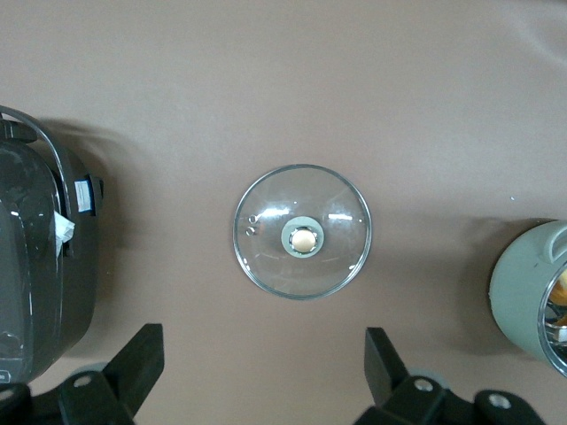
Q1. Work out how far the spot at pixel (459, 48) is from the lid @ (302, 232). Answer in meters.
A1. 0.406 metres

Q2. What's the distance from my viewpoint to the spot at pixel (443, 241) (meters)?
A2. 0.613 metres

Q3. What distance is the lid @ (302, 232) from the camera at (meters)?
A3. 0.541 metres

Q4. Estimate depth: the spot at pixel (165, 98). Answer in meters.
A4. 0.566 metres

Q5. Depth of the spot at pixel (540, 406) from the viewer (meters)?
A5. 0.663 metres

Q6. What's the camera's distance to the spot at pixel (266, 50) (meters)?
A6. 0.560 metres

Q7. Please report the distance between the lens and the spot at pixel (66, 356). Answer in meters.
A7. 0.624 metres

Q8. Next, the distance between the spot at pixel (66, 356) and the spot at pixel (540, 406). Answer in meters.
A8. 0.905 metres

